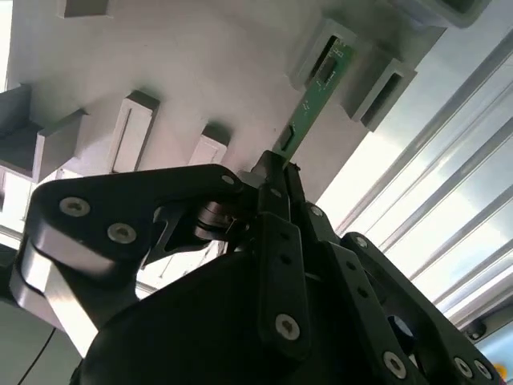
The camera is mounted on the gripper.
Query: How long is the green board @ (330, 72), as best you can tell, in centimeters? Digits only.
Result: 6.0
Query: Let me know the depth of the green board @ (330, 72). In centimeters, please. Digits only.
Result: 15.5
